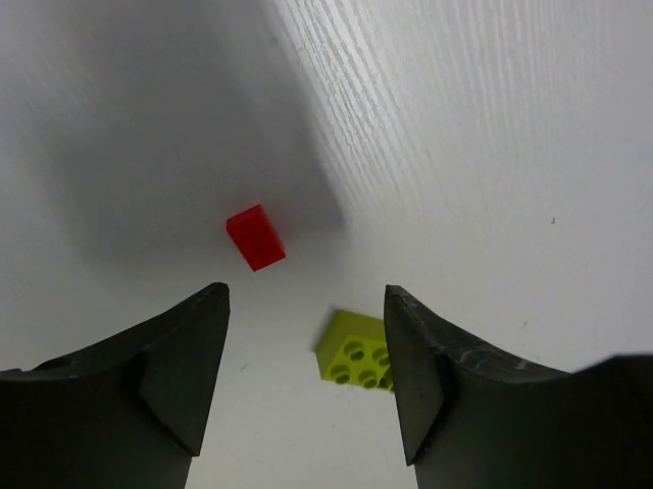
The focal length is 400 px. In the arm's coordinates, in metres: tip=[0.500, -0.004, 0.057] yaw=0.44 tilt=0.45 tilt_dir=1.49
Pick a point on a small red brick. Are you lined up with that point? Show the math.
Small red brick: at (250, 229)
Going straight down, the gripper lands at: (288, 246)
Error right in the image ≈ -0.017 m
Error up in the image ≈ 0.013 m
Image right, in the arm's axes = (cos(yaw), sin(yaw)) = (cos(0.44), sin(0.44)) = (0.905, 0.426)
Image up, in the arm's axes = (-sin(yaw), cos(yaw)) = (-0.426, 0.905)
Move = error right * image right + error up * image up = -0.017 * (0.905, 0.426) + 0.013 * (-0.426, 0.905) = (-0.021, 0.005) m
Target = tip + move = (0.500, -0.004) + (-0.021, 0.005) = (0.479, 0.001) m
Length of the move = sqrt((-0.021)^2 + 0.005^2) = 0.022 m
Lined up (within 0.02 m)? 0.022 >= 0.02, so no
